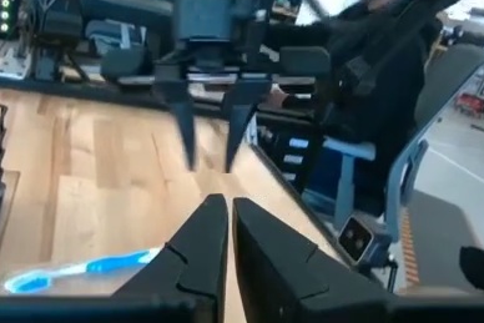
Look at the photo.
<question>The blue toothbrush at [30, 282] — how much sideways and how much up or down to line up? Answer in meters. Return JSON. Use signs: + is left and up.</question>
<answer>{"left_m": 0.140, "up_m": -0.158}</answer>
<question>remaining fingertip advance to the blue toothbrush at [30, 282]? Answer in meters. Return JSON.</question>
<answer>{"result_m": 0.164}</answer>
